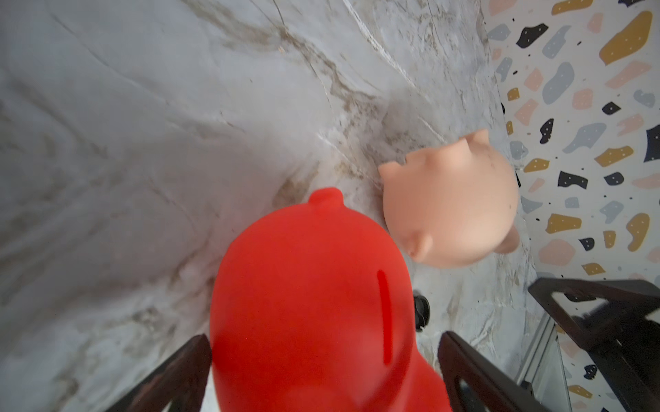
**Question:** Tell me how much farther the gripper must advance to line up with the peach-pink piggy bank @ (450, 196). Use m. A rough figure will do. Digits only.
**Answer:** 0.09

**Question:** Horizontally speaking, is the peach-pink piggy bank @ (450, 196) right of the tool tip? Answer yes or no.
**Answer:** yes

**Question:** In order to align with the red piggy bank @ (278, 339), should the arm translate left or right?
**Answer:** left

